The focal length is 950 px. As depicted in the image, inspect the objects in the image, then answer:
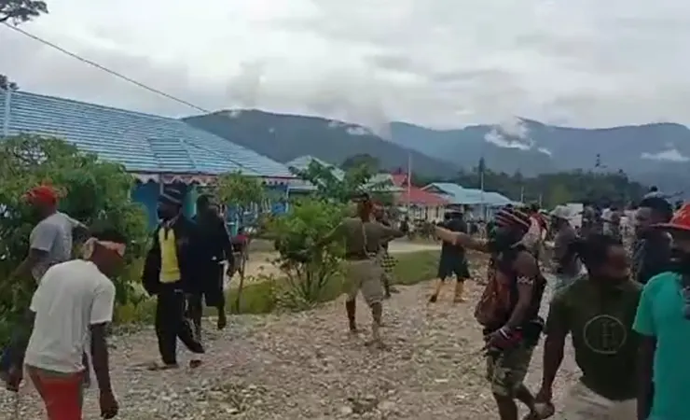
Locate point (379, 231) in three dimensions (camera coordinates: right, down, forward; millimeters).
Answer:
(357, 214, 9734)

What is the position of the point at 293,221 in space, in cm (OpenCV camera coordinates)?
(-70, 16, 1297)

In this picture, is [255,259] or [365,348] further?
[255,259]

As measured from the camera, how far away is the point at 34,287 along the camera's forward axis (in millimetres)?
8289

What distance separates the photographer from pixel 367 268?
961 cm

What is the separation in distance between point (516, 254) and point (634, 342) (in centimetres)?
140

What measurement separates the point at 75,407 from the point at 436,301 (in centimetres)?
999

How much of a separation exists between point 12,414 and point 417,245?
24867 mm

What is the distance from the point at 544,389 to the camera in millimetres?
4641

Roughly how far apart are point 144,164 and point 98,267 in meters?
18.7

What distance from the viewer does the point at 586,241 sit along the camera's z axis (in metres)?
4.32

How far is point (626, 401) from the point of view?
4.06 metres

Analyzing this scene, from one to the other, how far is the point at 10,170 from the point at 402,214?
3052 centimetres

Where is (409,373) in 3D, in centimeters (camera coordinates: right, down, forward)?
(59, 148, 862)

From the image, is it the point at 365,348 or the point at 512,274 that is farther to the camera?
the point at 365,348

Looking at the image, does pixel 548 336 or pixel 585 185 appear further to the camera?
pixel 585 185

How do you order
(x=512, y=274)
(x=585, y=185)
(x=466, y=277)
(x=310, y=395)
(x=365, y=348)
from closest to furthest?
1. (x=512, y=274)
2. (x=310, y=395)
3. (x=365, y=348)
4. (x=466, y=277)
5. (x=585, y=185)

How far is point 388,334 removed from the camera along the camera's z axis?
418 inches

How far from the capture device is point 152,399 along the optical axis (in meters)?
7.40

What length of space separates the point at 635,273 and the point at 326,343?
4.47m

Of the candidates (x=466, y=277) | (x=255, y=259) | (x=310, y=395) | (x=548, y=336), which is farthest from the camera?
(x=255, y=259)

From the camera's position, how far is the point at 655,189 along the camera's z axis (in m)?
7.65

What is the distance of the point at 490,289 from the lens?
5508 mm
